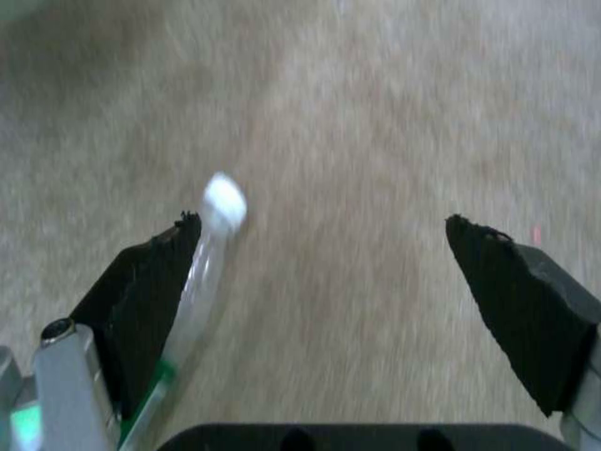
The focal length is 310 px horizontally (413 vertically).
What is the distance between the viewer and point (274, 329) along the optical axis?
0.774 ft

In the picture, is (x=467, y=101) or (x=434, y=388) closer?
(x=434, y=388)

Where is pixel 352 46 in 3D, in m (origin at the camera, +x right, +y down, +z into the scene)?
(0.056, -0.142, 0.324)

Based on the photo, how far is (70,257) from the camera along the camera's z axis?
0.238 metres

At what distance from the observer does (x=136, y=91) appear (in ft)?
0.939

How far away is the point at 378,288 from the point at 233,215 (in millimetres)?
125

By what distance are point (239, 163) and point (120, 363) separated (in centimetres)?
21.2

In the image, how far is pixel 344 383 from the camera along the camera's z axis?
22.8 cm

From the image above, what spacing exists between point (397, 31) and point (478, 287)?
11.59 inches

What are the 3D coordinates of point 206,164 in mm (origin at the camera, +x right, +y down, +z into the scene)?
(-82, -40, 271)

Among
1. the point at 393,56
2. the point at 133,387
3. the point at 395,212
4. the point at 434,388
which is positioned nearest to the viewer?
the point at 133,387

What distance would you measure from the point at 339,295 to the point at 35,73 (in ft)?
1.031

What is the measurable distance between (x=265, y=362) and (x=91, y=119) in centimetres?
22.4

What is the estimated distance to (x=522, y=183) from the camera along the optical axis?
293 mm

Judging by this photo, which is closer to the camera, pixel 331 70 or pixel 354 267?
pixel 354 267

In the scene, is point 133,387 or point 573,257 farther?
point 573,257

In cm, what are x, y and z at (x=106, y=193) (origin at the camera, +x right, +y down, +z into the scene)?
(-16.2, -1.9, 25.5)

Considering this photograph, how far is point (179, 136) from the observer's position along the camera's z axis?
276mm

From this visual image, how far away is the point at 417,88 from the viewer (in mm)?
315

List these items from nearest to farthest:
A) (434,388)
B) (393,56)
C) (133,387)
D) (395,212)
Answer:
(133,387), (434,388), (395,212), (393,56)

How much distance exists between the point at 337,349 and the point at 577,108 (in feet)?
1.073

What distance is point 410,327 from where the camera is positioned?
0.244 metres

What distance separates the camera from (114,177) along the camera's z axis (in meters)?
0.260
